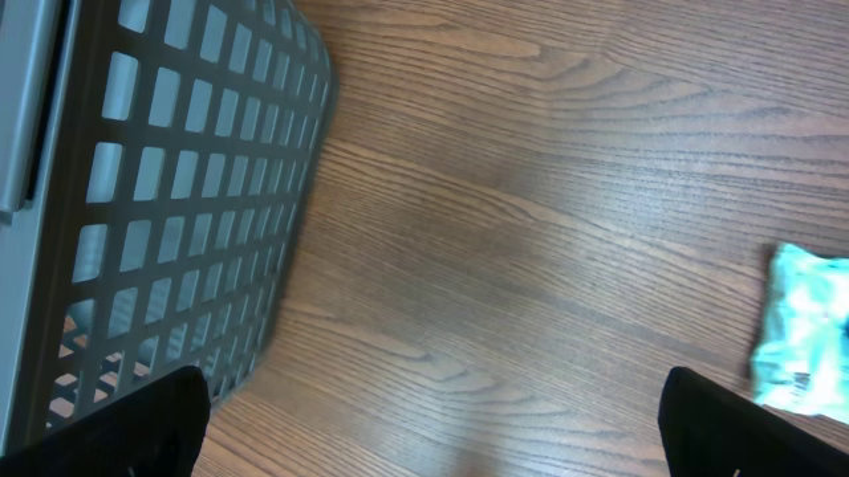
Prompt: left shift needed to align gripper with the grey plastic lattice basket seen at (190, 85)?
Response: Yes

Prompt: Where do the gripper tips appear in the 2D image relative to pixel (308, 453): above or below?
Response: In the 2D image, the gripper tips are above pixel (308, 453).

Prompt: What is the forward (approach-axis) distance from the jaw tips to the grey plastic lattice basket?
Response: 14.7 centimetres ahead.

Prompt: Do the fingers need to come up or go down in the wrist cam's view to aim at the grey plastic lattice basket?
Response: Looks like up.

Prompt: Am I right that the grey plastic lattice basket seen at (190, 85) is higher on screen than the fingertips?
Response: Yes.

